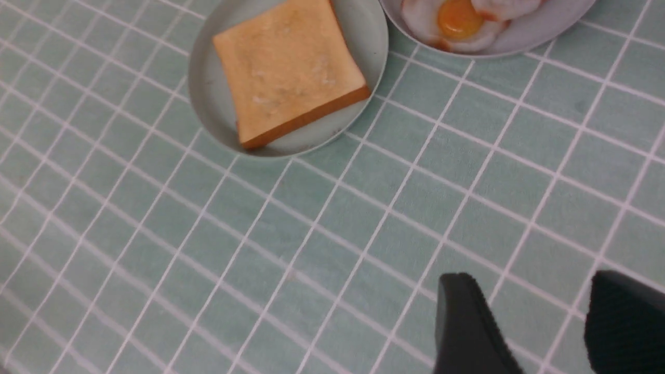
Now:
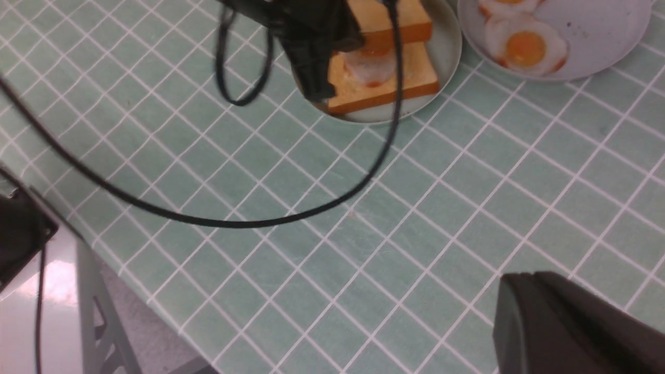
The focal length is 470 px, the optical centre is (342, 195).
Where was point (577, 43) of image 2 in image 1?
out of view
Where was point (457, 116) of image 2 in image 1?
[399, 122]
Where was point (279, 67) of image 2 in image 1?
[181, 100]
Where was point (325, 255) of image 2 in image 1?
[267, 335]
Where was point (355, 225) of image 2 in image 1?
[297, 289]
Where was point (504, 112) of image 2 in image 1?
[454, 107]
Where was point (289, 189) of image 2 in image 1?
[213, 254]
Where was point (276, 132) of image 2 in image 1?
[188, 183]
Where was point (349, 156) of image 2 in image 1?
[279, 198]
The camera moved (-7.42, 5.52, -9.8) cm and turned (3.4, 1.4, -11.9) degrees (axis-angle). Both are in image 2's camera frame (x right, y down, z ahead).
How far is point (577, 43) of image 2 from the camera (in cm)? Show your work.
Match in image 1: out of view, so can't triangulate
Depth ~ 48.8 cm
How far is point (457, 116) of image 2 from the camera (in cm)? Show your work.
Match in image 1: (399, 122)
Lens distortion: small
With the camera's turn undone = (399, 122) rotated by (-3.4, -1.4, 11.9) degrees = (398, 162)
Disparity in x = 398 - 457 = -59 px
Pixels from centre = 398 - 342 = 56 px
Depth = (focal length * move right - pixels from centre * move ahead) / disparity = (470 * (-7.42) - 56 * (-9.8)) / (-59) = (-3487.4 - (-548.8)) / (-59) = -2938.6 / (-59) = 49.8 cm
